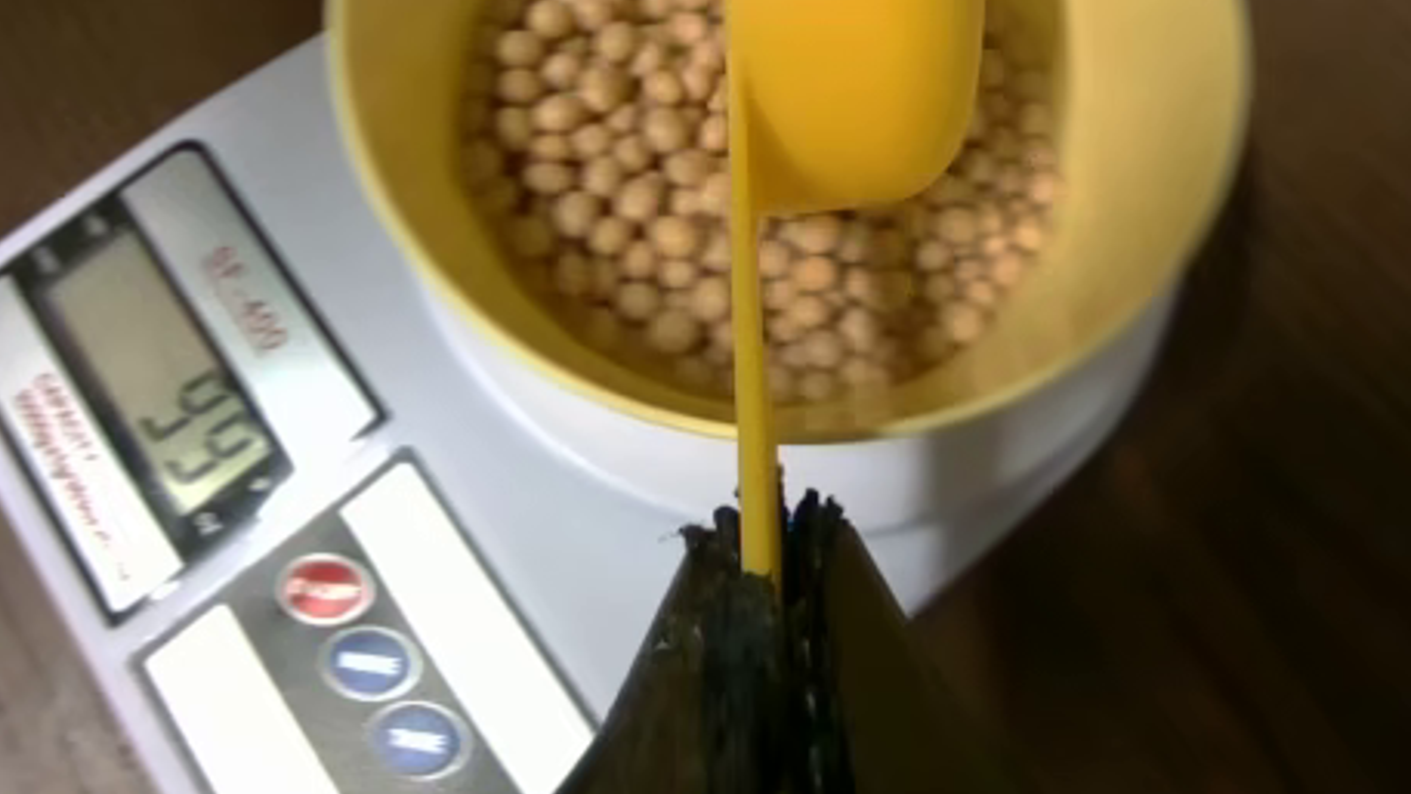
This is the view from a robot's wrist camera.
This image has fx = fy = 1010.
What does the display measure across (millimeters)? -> 19
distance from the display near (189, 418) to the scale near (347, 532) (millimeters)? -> 35
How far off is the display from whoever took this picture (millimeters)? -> 171
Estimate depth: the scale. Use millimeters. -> 165
